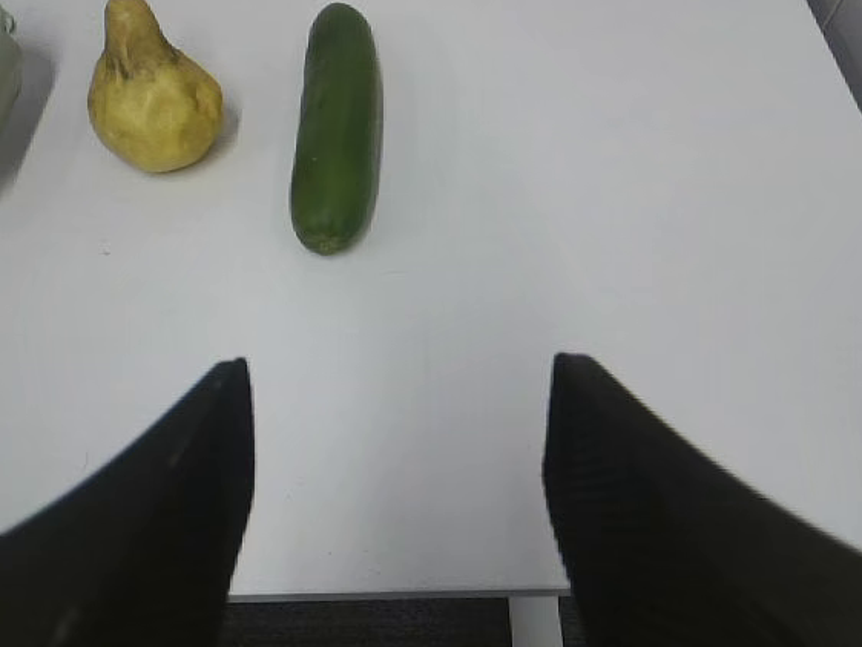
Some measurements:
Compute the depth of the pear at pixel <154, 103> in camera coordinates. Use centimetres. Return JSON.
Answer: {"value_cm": 38.3}
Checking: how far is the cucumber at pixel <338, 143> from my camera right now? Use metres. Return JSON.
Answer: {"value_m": 0.388}
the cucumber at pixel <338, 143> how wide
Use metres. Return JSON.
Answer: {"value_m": 0.046}
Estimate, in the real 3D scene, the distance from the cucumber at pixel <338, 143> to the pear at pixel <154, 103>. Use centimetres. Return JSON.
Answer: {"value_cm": 9.5}
